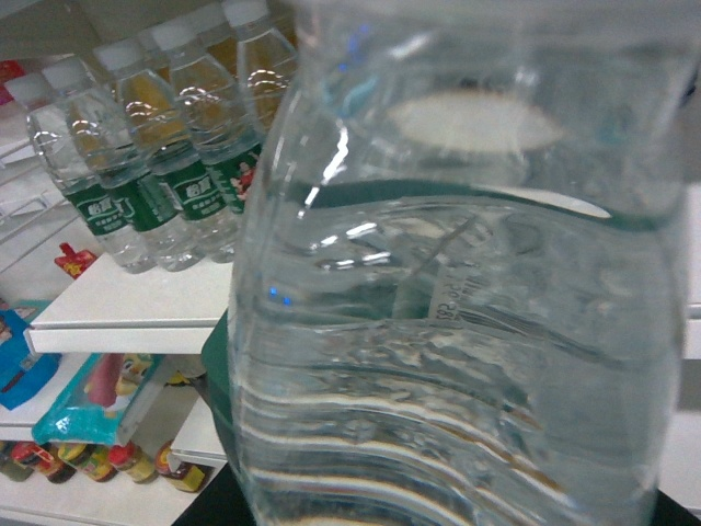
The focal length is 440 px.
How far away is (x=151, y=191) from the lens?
17.46 inches

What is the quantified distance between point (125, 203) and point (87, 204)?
6.1 cm

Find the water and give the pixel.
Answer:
[459, 329]

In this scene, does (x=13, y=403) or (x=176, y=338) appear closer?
(x=176, y=338)

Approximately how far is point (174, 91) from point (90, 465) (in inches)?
37.85

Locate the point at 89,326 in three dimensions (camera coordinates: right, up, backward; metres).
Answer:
(-0.299, -0.059, -0.481)

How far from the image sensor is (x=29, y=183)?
33.09 inches

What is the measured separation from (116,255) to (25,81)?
0.19 meters

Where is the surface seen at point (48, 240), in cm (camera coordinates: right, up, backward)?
(-68.5, 7.2, -95.5)

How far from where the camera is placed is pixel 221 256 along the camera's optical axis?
18.94 inches

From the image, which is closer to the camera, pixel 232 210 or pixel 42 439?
pixel 232 210

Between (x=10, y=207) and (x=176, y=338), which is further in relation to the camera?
(x=10, y=207)

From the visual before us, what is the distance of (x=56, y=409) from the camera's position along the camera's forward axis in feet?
2.39

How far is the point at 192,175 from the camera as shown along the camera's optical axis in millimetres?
416

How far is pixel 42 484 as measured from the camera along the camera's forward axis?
41.94 inches

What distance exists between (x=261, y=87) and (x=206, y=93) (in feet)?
0.18

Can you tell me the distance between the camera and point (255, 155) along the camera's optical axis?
0.39 metres

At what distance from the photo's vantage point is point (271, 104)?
0.35 meters
